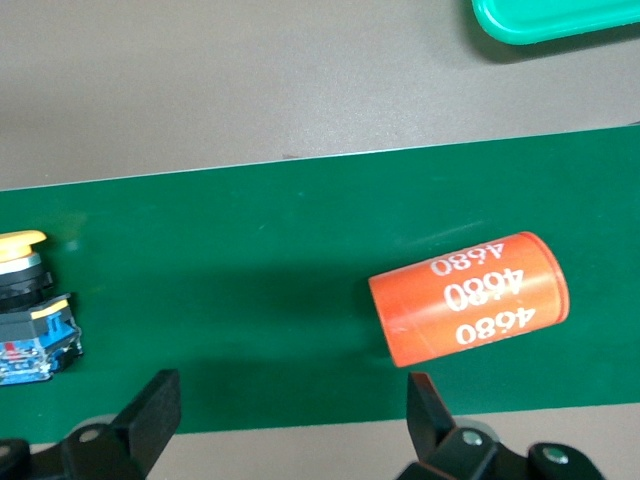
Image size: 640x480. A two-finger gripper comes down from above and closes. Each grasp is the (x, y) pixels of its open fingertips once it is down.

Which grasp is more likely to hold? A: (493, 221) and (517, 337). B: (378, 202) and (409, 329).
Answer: A

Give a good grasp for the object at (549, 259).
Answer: [[442, 230], [474, 353]]

